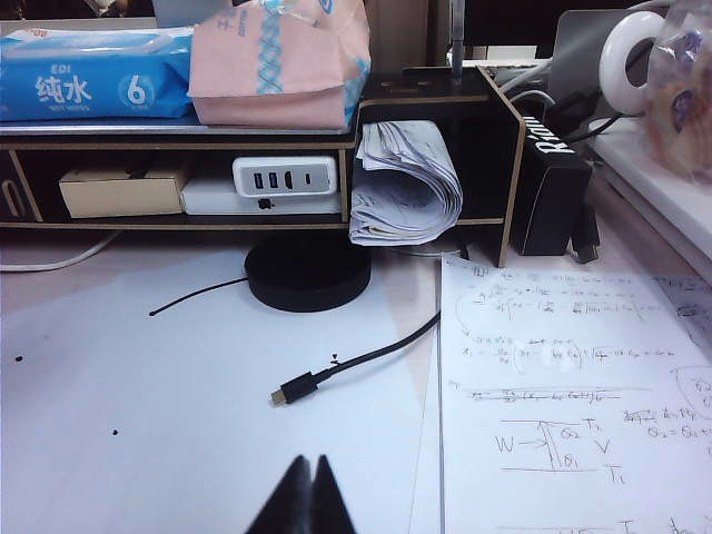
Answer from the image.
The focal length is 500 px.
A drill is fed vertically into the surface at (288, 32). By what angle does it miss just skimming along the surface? around 50°
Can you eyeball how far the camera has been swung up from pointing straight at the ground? around 58°
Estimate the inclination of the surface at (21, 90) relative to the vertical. around 10°
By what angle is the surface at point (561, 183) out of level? around 89°
